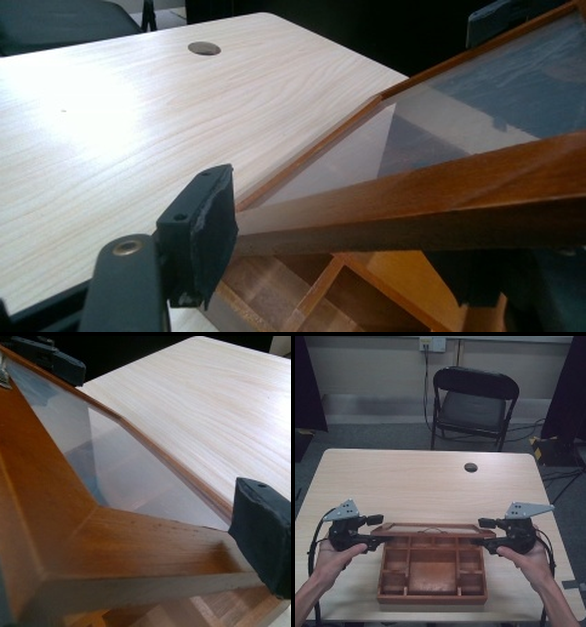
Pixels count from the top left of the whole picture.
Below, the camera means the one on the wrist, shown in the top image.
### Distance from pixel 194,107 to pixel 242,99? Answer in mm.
approximately 64 mm

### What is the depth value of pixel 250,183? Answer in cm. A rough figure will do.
approximately 28 cm

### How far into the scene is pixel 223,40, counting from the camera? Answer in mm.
approximately 502 mm

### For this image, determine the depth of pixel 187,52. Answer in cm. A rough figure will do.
approximately 45 cm

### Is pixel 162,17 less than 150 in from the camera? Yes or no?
yes

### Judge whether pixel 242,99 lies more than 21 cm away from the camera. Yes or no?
yes

